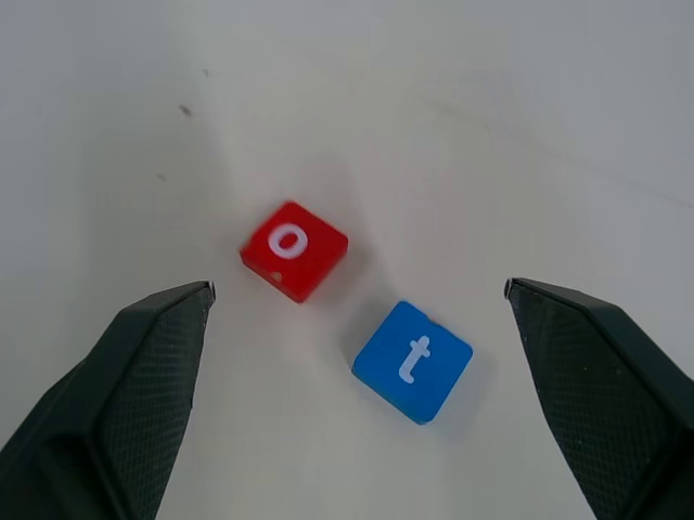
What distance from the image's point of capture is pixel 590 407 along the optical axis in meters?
0.072

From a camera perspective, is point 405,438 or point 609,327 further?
point 405,438

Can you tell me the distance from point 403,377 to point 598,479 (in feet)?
0.253

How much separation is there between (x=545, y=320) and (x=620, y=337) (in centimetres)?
1.9

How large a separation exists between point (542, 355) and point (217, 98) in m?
0.185

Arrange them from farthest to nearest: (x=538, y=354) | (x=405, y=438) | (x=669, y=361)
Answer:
(x=405, y=438) → (x=538, y=354) → (x=669, y=361)

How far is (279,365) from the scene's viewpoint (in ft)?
0.501

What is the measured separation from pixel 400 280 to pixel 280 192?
6.3 cm

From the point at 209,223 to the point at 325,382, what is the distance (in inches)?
3.10

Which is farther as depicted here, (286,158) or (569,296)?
(286,158)

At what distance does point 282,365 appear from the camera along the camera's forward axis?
15.3 centimetres

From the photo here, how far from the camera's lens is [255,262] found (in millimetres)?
161

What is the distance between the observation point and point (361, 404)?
149 millimetres

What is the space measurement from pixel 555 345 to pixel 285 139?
0.151m

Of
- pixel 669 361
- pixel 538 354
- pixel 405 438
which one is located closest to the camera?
pixel 669 361

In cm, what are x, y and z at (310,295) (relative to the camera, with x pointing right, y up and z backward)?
(-1.2, -1.4, -16.3)

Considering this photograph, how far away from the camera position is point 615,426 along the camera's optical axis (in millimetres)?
66

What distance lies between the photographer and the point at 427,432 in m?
0.145

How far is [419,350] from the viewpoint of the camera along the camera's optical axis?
14.8 cm

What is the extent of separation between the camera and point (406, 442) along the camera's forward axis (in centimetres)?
14.3

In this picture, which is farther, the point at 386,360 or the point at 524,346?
the point at 386,360

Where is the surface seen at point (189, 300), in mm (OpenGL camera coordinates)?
(-31, -8, -88)

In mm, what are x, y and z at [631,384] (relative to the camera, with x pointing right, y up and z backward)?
(43, -18, -63)
